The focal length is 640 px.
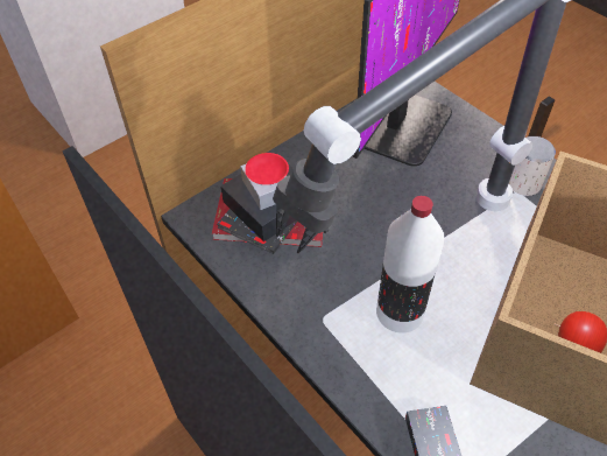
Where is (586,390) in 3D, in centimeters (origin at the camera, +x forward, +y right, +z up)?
(94.6, 41.8, -23.9)

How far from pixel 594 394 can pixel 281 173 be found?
65.3cm

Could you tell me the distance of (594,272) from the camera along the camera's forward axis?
123.0 cm

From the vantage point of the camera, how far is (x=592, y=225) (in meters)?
1.204

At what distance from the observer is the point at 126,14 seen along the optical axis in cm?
245.3

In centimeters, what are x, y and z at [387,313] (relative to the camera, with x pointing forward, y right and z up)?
(112.6, 14.8, -15.0)

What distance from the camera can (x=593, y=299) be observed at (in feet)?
3.914

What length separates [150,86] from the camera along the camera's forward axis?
3.630ft

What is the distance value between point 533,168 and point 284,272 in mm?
541

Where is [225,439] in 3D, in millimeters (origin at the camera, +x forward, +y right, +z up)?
(1388, -170, -459)

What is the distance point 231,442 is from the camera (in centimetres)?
134.4

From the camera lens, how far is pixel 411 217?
953 millimetres

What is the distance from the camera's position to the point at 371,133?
4.098ft

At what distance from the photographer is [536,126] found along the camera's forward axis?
265.9 centimetres
